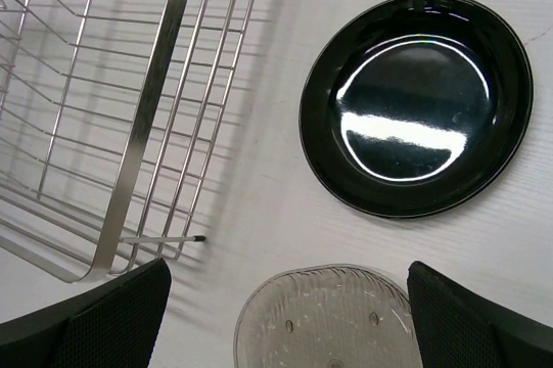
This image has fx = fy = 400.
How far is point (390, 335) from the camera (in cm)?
27.1
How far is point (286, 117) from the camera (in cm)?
31.9
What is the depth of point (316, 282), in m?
0.289
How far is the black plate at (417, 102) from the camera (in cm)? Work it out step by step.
True span ≈ 14.9 cm
Opposite edges: (301, 105), (531, 105)
Span in pixels = 531 - 301 = 230 px
Depth = focal length × true span / span in pixels = 400 × 14.9 / 230 = 25.9 cm
